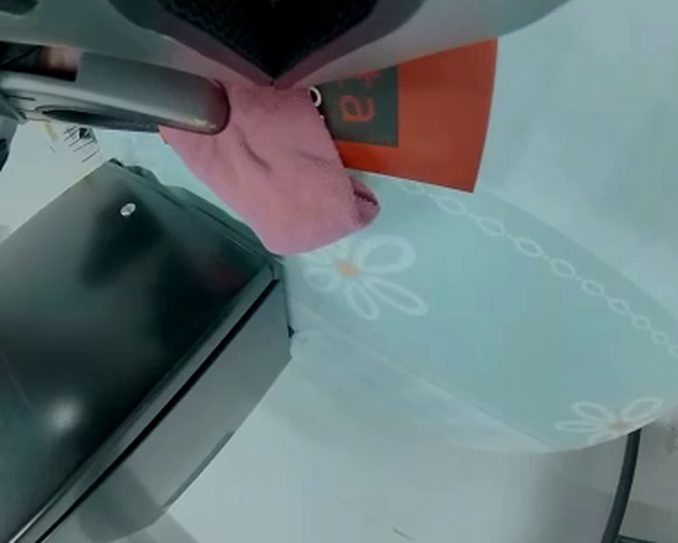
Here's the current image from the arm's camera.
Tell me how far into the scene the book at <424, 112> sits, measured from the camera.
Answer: 94 millimetres
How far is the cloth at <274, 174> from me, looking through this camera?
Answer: 123 millimetres
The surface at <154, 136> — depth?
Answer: 254 millimetres
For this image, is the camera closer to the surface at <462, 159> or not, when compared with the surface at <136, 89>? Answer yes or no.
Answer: no
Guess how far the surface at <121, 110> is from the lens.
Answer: 69 millimetres
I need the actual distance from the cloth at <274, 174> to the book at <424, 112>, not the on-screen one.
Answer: 72 millimetres
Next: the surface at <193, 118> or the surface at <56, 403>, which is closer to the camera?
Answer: the surface at <193, 118>
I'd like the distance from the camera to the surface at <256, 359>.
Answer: 362 millimetres
